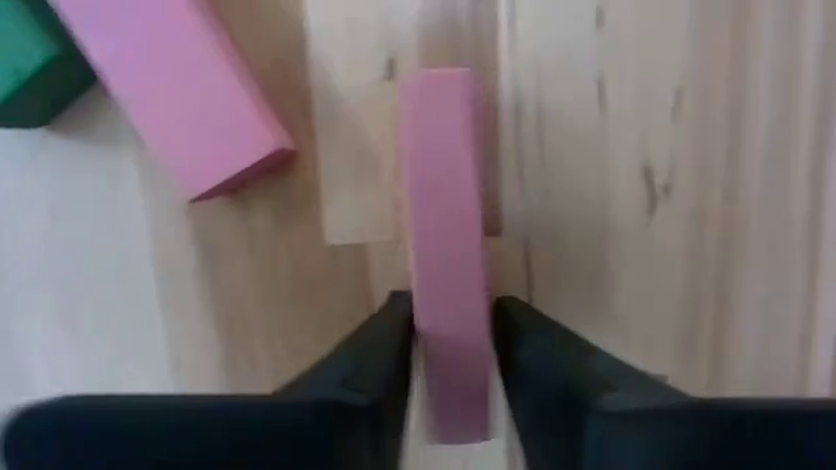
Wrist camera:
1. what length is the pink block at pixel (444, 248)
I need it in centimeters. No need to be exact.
7
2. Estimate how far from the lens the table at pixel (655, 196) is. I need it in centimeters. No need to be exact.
10
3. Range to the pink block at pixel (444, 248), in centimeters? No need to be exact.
8
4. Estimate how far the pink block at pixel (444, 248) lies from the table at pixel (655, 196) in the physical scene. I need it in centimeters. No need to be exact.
5
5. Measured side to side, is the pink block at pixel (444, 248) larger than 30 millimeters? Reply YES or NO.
NO
